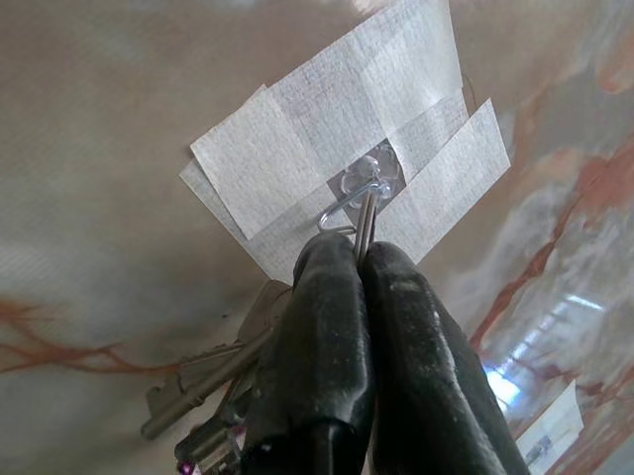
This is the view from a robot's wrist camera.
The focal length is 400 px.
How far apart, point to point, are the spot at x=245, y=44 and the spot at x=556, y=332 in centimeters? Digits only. 25.6
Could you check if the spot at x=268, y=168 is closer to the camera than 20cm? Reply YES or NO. YES.
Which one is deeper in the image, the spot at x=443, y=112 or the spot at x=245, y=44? spot at x=443, y=112
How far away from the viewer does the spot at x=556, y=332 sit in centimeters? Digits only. 25.4
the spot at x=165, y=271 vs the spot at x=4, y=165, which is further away spot at x=165, y=271
